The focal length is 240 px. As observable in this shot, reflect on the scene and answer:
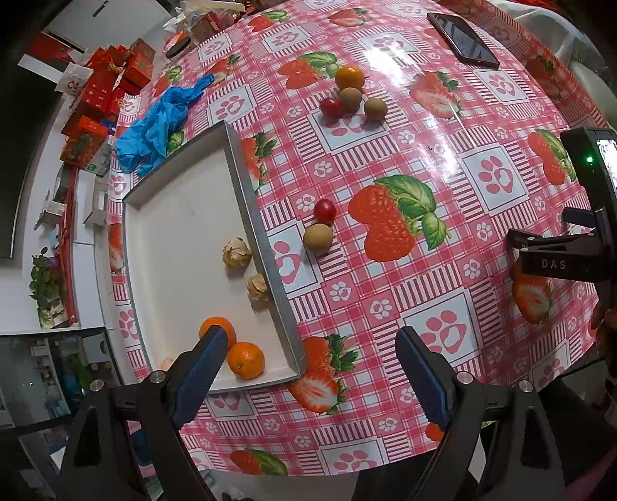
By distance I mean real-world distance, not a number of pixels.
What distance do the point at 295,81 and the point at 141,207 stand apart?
0.298m

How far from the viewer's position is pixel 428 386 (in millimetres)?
70

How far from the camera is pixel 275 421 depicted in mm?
227

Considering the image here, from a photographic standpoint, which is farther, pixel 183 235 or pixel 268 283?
pixel 183 235

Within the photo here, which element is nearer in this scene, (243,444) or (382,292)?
(382,292)

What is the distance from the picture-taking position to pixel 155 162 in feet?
0.958

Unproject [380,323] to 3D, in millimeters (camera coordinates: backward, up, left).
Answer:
(-209, -56, -64)

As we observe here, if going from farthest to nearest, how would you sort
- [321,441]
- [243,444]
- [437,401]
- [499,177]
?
1. [243,444]
2. [321,441]
3. [499,177]
4. [437,401]

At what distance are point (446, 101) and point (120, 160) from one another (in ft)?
1.702

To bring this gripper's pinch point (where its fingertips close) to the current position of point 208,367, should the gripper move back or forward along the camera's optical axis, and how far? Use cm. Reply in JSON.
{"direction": "back", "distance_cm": 4.6}

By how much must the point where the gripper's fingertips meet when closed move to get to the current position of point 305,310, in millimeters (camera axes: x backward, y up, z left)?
(-98, -11, 5)

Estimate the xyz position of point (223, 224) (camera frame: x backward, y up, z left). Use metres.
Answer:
(-0.254, 0.044, 0.098)

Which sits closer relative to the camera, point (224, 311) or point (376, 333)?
point (376, 333)

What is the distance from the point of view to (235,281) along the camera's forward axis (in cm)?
24.5

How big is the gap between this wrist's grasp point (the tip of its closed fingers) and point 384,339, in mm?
109

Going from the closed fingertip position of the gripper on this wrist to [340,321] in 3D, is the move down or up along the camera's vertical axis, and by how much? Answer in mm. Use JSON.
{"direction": "down", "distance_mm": 20}

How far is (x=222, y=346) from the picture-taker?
101 mm

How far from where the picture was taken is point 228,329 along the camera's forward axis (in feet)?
0.740

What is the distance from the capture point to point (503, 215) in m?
0.181

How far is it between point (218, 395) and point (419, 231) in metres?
0.294

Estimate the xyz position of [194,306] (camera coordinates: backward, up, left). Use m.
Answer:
(-0.258, -0.052, 0.139)

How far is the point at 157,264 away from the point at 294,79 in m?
0.316

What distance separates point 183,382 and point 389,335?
185mm

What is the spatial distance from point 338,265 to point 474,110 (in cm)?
25.6

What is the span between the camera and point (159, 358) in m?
0.257

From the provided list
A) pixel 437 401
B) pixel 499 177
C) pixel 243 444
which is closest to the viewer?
pixel 437 401

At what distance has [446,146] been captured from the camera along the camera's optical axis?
7.92 inches
